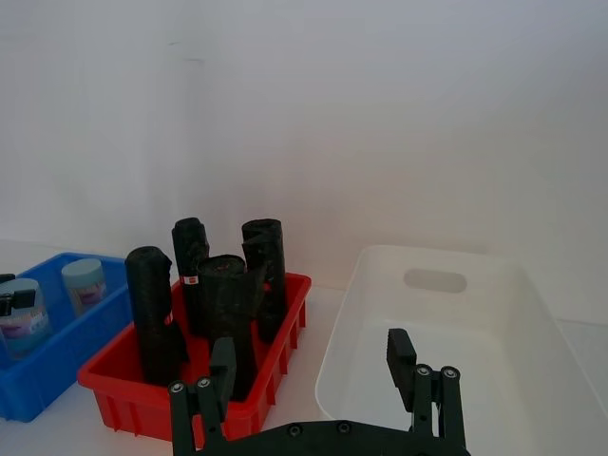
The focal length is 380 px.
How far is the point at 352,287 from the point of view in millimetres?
415

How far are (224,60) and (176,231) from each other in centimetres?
25.7

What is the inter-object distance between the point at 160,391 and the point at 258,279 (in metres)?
0.130

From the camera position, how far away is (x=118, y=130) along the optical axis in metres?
0.616

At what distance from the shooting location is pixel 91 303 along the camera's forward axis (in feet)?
1.692

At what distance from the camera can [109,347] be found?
1.247 ft

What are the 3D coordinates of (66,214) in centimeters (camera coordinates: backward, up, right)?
(-71.9, 2.8, -45.7)

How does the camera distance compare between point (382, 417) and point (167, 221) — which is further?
point (167, 221)

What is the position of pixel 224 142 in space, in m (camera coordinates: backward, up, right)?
(-0.573, 0.133, -0.119)

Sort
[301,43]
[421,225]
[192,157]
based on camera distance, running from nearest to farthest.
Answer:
[301,43] < [421,225] < [192,157]

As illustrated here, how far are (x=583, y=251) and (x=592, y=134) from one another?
0.151 meters

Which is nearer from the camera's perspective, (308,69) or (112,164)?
(308,69)

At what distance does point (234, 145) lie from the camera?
0.571 meters

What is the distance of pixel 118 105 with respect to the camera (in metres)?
0.599

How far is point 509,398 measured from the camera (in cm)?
38.2

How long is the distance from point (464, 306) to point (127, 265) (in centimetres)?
40.4

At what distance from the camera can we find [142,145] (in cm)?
61.5

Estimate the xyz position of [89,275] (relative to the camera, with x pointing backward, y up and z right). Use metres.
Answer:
(-0.503, -0.064, -0.288)

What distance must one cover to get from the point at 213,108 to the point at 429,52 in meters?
0.309

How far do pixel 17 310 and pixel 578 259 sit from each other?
684 millimetres

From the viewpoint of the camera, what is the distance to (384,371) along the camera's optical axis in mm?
433

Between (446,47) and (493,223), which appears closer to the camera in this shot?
(446,47)

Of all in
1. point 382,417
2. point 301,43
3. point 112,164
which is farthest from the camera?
point 112,164
